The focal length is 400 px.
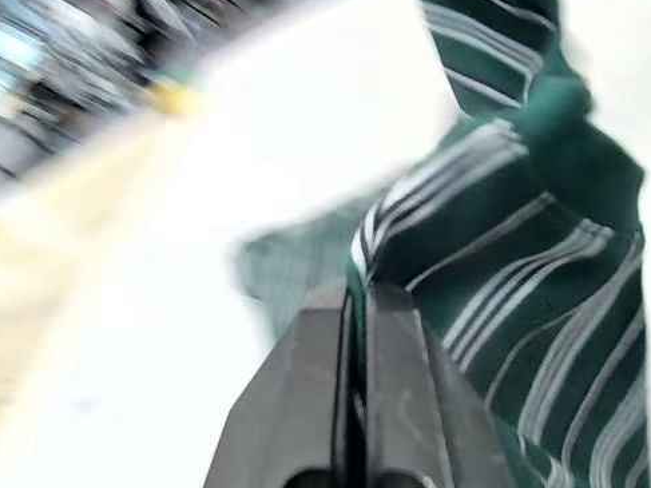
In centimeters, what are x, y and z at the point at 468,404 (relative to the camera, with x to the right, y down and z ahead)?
(2.2, 2.5, 6.2)

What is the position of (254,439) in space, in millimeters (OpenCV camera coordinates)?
(-10, 28, 58)

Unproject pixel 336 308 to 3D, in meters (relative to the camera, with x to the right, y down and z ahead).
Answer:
(0.002, 0.012, 0.077)

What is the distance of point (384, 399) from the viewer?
6.0 centimetres

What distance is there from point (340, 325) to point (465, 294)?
42mm

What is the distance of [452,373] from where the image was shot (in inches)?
2.55

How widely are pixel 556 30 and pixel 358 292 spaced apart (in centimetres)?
11.2

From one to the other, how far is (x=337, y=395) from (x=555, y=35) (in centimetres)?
13.2

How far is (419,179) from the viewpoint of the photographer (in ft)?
0.292

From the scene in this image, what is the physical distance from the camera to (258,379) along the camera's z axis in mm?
65

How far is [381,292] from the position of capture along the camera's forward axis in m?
0.079

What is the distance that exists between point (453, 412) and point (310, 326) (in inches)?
1.08

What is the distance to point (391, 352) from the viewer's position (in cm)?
6.6

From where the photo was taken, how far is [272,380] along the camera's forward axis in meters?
0.065

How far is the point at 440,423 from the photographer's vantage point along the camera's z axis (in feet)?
0.190

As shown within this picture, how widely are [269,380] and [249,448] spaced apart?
10mm

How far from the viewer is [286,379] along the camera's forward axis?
2.53 inches
